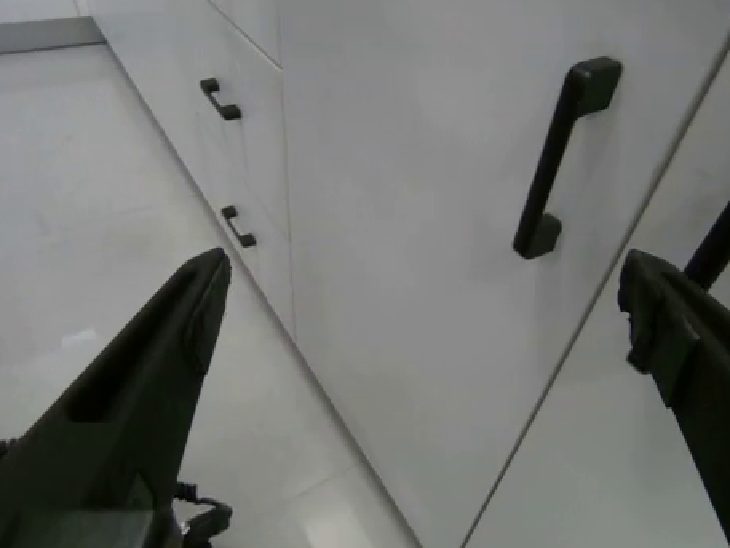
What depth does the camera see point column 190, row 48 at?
Estimated at 78.6 centimetres.
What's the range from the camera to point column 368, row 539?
I'd estimate 69.9 centimetres.
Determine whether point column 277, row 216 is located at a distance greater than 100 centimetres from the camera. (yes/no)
no
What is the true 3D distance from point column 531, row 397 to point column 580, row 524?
About 8.0 centimetres, straight-line.
